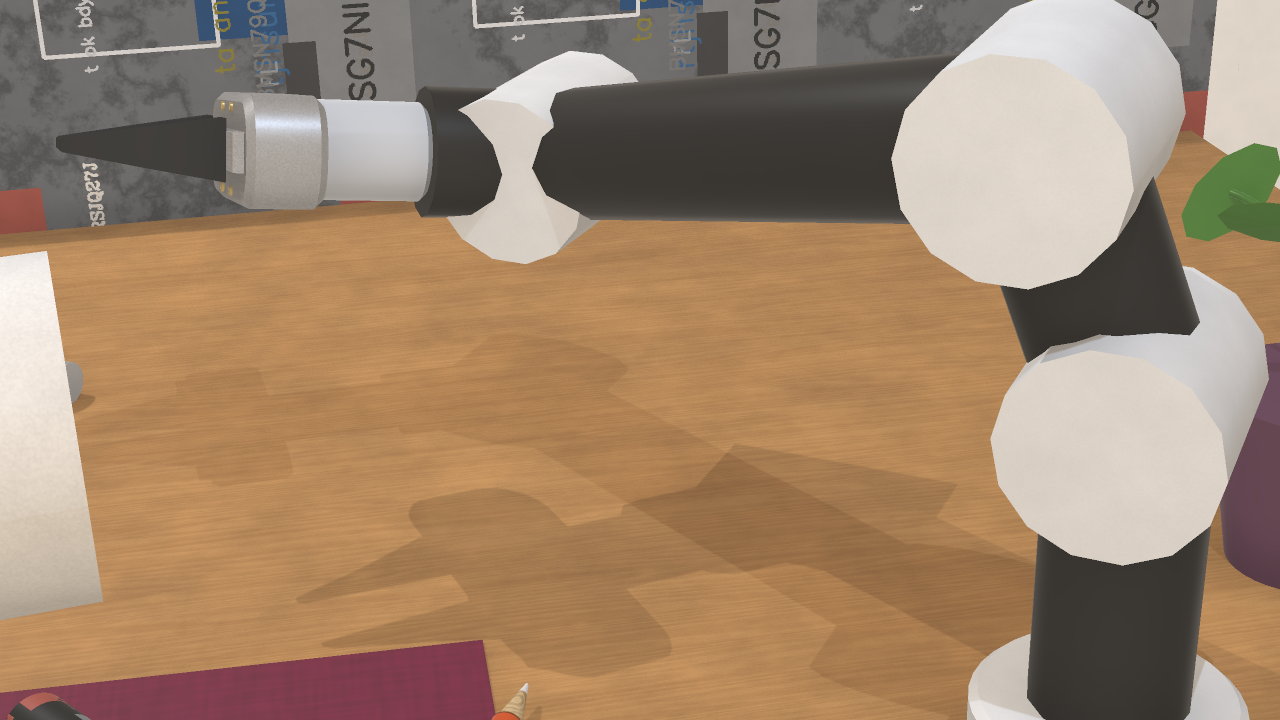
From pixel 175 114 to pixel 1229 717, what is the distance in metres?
0.962

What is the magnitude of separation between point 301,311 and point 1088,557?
2.368 ft

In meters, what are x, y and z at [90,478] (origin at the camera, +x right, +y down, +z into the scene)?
(-0.320, 0.069, 1.132)

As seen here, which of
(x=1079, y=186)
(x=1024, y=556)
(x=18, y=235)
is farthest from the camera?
(x=18, y=235)

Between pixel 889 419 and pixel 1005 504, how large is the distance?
0.120 m

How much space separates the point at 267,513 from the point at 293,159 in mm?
233

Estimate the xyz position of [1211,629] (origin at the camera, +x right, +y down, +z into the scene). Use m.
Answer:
(0.281, 0.133, 0.958)

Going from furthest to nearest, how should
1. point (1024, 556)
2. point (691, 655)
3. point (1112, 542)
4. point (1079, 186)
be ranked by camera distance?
point (1024, 556), point (691, 655), point (1112, 542), point (1079, 186)

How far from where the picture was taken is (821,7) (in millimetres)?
1560

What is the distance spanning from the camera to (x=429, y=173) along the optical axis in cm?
102.5

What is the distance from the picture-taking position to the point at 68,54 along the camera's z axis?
1460 mm

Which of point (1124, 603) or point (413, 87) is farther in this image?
point (413, 87)

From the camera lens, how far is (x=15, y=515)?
372 mm

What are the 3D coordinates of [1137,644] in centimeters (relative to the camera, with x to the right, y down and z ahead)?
(20.4, 11.7, 79.7)

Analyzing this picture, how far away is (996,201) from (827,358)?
0.535 meters

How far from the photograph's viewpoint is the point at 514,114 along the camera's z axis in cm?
100.9

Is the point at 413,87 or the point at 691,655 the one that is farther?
the point at 413,87

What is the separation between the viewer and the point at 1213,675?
0.860 metres

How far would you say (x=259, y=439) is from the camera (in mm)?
1173

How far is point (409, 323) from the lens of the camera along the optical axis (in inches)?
52.29

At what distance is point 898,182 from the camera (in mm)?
742

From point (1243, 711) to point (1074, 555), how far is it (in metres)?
0.131
